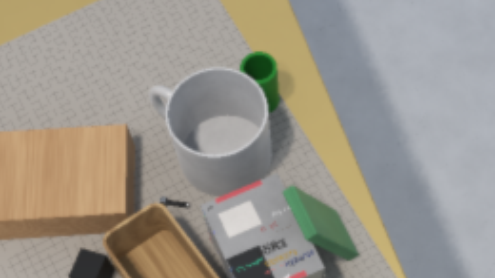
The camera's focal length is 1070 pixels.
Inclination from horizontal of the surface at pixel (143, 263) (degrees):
0
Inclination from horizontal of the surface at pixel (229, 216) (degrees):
0
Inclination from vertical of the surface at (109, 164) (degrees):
90
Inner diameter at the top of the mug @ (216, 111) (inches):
3.5
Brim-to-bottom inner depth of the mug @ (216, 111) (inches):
3.4
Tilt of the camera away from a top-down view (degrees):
28
